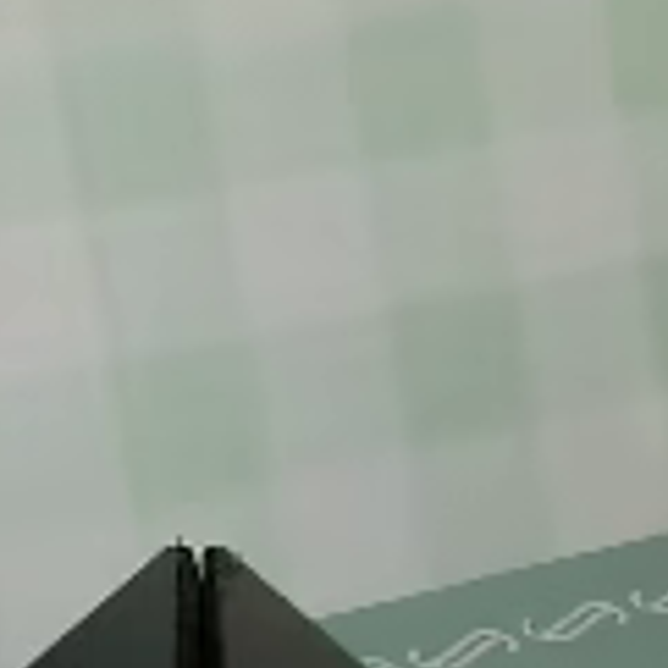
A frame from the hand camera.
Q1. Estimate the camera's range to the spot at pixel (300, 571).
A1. 35.6 cm

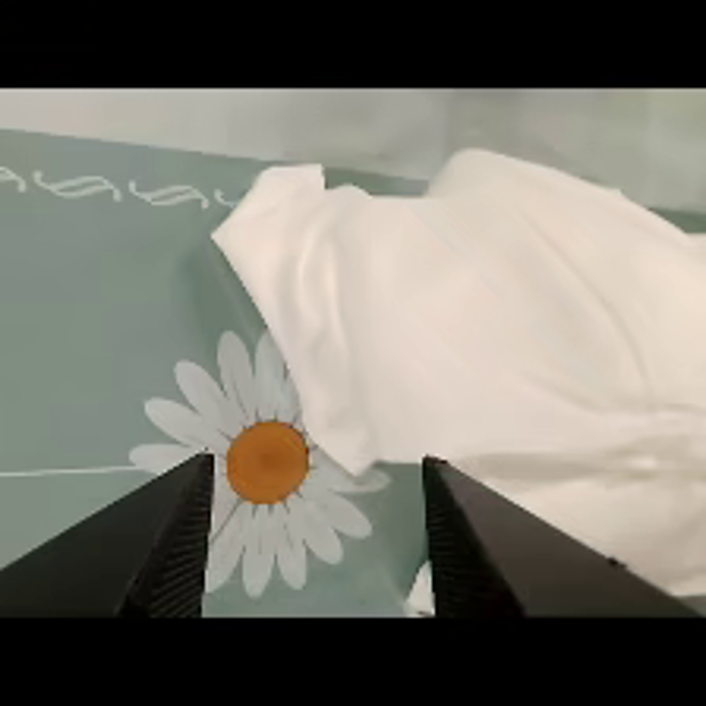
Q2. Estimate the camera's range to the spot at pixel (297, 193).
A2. 32.2 cm

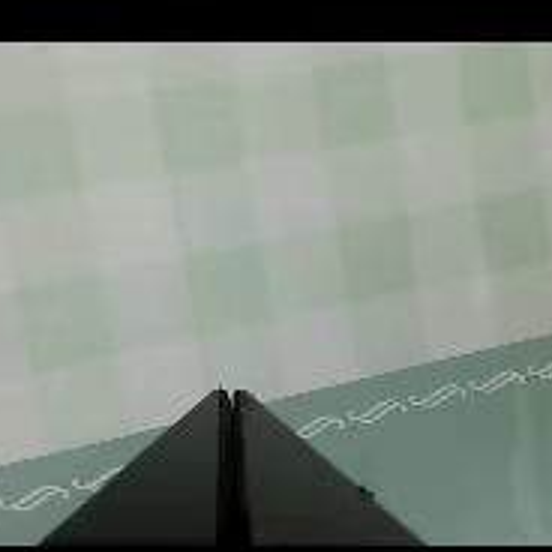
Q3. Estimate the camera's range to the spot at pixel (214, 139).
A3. 34.1 cm

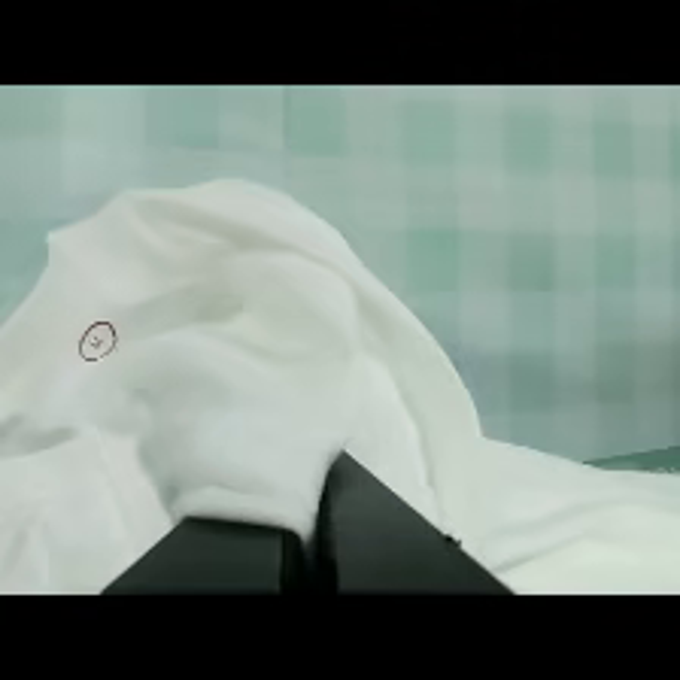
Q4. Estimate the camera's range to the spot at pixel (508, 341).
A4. 46.9 cm

